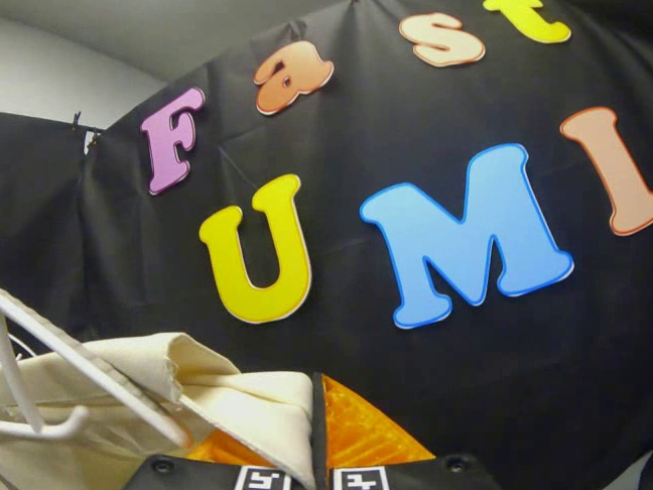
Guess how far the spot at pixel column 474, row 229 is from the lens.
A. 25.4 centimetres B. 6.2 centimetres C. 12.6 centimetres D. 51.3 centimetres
D
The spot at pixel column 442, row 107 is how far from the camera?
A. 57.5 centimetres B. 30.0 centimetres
A
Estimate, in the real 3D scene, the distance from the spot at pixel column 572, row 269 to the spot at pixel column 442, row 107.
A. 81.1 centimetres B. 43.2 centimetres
B
